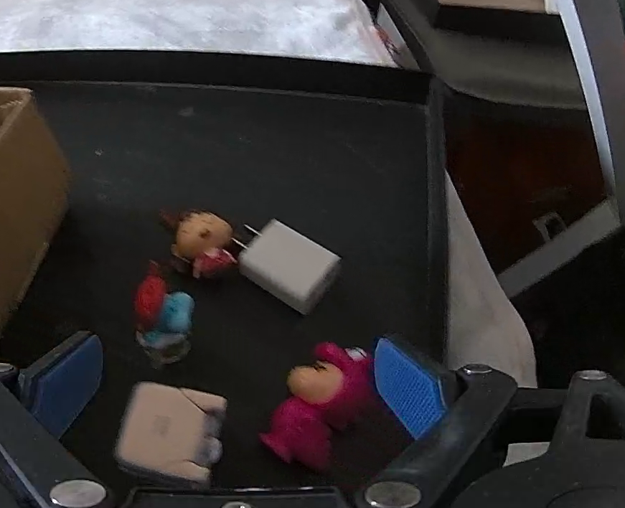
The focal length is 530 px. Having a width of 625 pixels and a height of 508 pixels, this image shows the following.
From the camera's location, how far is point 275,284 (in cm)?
29.1

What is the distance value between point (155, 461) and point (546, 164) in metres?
0.590

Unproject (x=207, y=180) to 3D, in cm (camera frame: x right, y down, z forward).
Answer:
(-7.1, -5.0, 35.4)

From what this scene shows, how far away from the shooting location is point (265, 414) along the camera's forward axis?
0.265 meters

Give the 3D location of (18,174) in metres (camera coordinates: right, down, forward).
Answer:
(-0.160, -0.042, 0.258)

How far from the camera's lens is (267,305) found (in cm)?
30.2

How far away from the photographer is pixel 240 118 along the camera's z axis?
1.274 ft

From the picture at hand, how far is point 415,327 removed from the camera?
0.298 meters

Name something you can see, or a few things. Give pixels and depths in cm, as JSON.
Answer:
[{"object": "white charger", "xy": [290, 267], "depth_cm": 29.4}, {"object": "beige block", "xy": [168, 430], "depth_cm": 21.7}, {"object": "brown-haired doll", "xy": [200, 239], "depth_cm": 29.4}, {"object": "black tray", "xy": [258, 127], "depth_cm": 38.3}]

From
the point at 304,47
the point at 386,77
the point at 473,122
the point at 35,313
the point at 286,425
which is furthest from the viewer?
the point at 473,122

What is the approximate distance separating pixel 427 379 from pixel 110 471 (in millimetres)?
199

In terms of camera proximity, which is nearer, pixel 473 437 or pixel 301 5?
pixel 473 437

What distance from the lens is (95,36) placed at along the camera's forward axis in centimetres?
48.8

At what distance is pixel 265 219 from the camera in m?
0.337

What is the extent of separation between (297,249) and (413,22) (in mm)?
380

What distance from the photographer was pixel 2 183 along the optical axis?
9.63 inches

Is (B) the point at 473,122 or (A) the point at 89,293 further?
(B) the point at 473,122

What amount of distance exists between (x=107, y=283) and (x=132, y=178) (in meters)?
0.087
